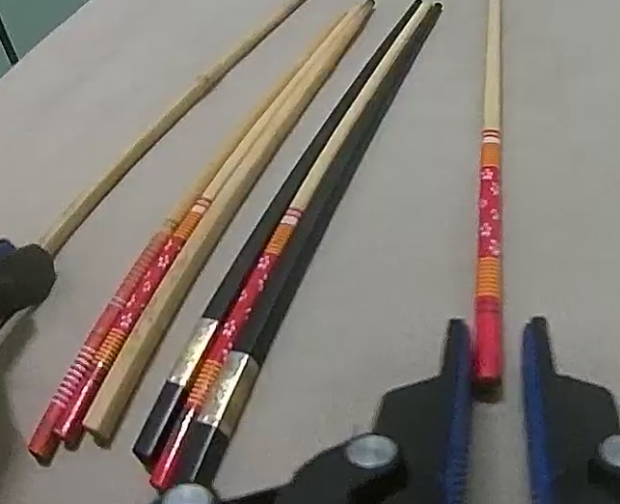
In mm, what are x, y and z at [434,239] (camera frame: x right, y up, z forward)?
(34, 3, 160)

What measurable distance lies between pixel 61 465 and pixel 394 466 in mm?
109

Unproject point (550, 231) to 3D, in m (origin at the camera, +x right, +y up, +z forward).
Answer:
(0.064, 0.005, 0.149)

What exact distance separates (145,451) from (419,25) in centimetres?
20.9

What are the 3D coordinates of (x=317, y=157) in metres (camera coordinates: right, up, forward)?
(0.002, 0.031, 0.198)

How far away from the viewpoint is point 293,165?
20.4cm

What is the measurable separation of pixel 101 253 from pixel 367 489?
0.505ft

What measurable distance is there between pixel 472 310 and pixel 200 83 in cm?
17.9

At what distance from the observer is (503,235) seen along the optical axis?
154mm

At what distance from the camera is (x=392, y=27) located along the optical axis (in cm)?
25.6

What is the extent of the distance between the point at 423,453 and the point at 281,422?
2.32 inches

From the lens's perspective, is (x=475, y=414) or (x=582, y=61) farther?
(x=582, y=61)

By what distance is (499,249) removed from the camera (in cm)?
15.0

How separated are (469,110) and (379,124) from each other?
0.032m

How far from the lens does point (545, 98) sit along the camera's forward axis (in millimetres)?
191

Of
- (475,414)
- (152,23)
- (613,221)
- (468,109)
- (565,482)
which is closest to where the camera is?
(565,482)

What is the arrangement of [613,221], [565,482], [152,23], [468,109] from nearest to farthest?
[565,482]
[613,221]
[468,109]
[152,23]

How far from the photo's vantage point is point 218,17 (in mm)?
332

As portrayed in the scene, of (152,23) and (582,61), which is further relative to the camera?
(152,23)

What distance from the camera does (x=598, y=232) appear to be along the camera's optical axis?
144mm

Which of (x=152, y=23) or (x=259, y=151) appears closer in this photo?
(x=259, y=151)

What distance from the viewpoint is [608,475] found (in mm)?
69

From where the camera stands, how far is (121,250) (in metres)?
0.199
